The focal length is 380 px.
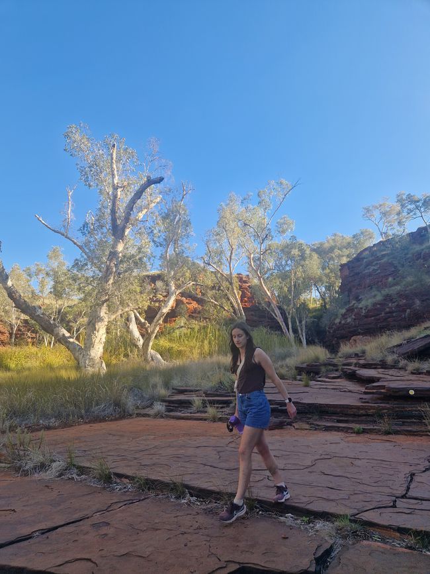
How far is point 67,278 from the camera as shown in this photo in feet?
51.5

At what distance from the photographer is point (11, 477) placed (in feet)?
14.4

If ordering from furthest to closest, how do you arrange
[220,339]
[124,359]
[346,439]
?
[220,339]
[124,359]
[346,439]

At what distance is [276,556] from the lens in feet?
7.62

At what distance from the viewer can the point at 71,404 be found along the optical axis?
821 cm

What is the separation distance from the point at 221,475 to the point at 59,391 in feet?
19.8

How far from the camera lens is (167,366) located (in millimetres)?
13438

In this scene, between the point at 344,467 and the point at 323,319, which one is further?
the point at 323,319

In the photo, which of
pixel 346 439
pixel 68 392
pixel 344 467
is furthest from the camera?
pixel 68 392

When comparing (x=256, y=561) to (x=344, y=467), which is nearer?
(x=256, y=561)

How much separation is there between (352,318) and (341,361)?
9.19 m

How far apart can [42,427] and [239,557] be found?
20.4 feet

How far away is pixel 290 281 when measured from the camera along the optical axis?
25.4 meters

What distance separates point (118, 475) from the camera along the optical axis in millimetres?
4105

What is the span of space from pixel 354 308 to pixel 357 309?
289mm

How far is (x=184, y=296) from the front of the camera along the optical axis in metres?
27.5

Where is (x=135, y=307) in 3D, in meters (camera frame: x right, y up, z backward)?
(-3.20, -0.82, -15.21)

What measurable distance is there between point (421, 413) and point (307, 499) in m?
3.49

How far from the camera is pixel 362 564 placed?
2.21 meters

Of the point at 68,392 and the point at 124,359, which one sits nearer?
the point at 68,392

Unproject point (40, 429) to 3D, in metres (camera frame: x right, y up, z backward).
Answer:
(-3.34, -2.73, -7.27)

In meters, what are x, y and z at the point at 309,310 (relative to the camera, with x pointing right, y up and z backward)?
(7.20, -1.82, -28.98)

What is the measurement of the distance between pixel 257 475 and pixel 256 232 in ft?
69.5
